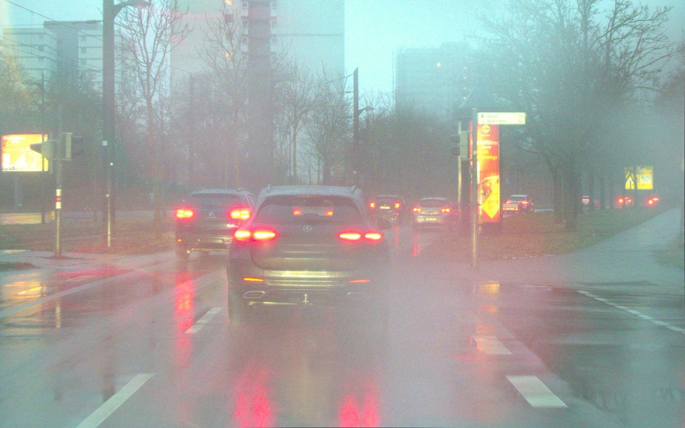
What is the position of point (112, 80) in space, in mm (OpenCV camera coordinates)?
(-5695, -3208, 30607)

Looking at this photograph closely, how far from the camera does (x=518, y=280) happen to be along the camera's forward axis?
26127mm

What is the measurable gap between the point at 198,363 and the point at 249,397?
66 centimetres

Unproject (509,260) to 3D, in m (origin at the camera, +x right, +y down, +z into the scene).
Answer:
(3.63, 1.08, 26.20)

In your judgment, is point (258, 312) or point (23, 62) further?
point (23, 62)

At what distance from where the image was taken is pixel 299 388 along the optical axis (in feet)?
42.5

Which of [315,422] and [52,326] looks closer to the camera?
[315,422]

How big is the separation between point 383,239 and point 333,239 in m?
0.54

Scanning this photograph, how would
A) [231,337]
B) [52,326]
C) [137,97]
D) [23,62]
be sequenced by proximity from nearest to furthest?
[231,337]
[52,326]
[137,97]
[23,62]

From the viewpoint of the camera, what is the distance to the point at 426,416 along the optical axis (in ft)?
42.2

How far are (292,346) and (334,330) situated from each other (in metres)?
0.48

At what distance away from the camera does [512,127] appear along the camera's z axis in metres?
26.1

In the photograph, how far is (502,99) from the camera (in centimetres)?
2605

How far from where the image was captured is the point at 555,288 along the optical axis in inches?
1022

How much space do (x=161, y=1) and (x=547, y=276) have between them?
14972mm

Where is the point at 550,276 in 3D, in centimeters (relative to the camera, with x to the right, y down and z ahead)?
(447, 142, 2596)

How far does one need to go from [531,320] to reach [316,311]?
13.7 m

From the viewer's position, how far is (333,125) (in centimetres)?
1311

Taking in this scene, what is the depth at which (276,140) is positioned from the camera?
42.9 feet

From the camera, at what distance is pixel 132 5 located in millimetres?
30685

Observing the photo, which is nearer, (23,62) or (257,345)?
(257,345)

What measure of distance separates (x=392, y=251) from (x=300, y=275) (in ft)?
3.30

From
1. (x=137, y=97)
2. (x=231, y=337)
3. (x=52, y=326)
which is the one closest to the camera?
(x=231, y=337)
